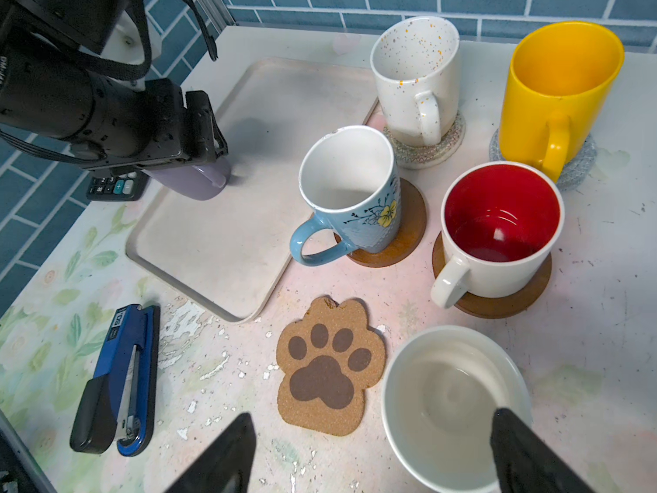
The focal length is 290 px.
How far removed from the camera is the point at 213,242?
1.412 feet

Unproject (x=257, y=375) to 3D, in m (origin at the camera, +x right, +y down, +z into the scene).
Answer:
(-0.074, 0.131, 0.329)

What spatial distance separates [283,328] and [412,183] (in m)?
0.219

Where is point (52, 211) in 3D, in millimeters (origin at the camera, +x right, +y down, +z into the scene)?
(-476, -55, 596)

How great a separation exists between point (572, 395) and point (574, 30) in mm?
288

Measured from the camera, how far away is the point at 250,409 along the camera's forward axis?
1.040 ft

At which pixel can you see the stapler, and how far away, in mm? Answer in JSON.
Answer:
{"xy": [120, 377], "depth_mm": 350}

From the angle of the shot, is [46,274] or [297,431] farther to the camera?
[46,274]

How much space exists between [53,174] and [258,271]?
1.481ft

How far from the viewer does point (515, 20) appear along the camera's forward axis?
38.8 cm

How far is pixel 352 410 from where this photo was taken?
27.3cm

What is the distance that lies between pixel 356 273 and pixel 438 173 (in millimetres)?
149

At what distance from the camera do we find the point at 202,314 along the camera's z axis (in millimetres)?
390

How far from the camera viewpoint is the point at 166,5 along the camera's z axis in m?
0.613

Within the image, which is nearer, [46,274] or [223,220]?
[223,220]

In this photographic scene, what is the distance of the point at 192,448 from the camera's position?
324 millimetres

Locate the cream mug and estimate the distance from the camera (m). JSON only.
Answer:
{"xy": [438, 392], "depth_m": 0.246}

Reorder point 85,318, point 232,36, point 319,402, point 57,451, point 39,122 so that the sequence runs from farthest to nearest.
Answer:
point 232,36
point 85,318
point 57,451
point 319,402
point 39,122

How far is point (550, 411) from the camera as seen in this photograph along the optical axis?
216 mm
